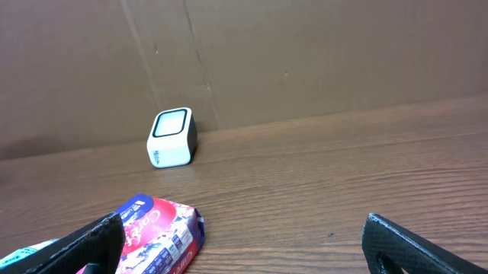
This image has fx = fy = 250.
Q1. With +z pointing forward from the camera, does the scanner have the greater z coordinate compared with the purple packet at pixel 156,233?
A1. yes

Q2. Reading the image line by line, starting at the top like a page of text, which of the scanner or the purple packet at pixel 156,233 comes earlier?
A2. the scanner

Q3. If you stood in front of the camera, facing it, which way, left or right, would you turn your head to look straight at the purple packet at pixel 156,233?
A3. right

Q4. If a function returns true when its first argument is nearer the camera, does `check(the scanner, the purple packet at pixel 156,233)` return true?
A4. no

